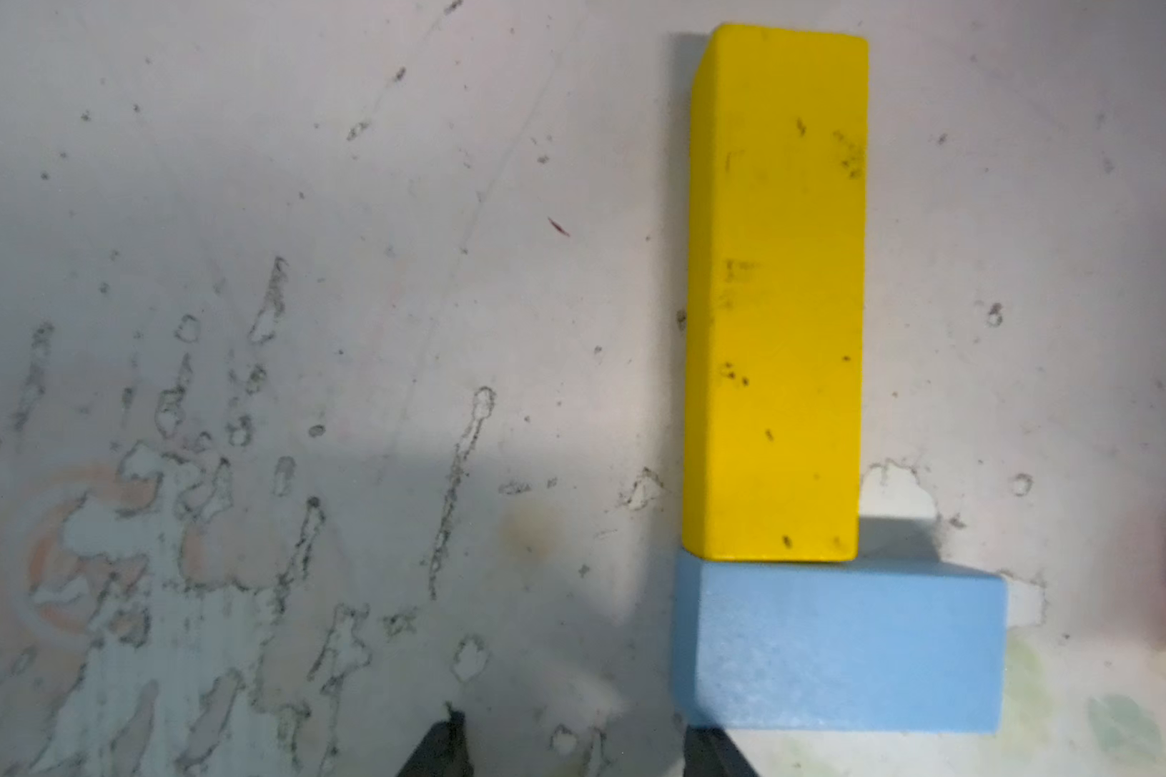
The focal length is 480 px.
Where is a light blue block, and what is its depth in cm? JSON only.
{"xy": [868, 644], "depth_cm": 8.7}
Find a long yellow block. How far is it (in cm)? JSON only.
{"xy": [777, 119], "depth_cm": 8.6}
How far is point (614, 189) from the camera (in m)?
0.097
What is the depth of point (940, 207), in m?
0.102
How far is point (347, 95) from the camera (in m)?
0.093
